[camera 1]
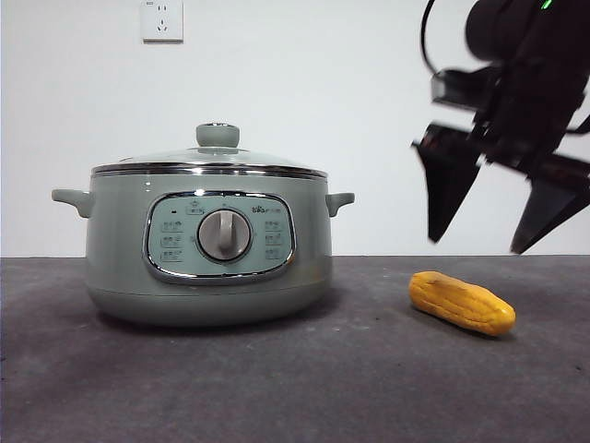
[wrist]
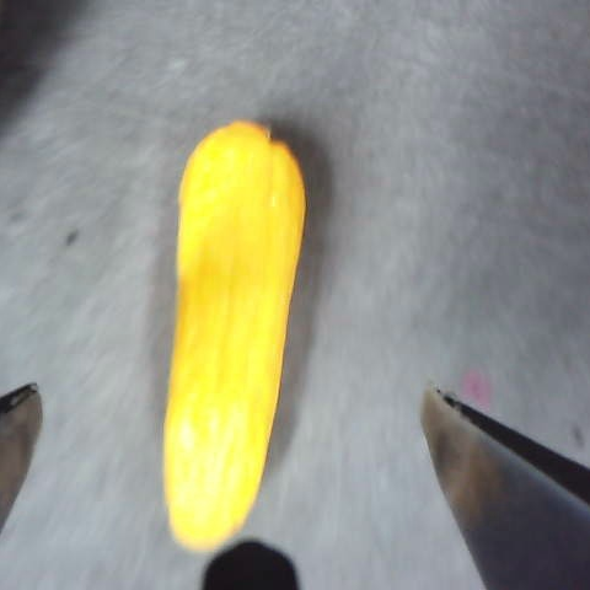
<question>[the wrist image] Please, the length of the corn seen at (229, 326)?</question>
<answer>5.4in</answer>
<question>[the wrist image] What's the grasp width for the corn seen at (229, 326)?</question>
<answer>1.4in</answer>
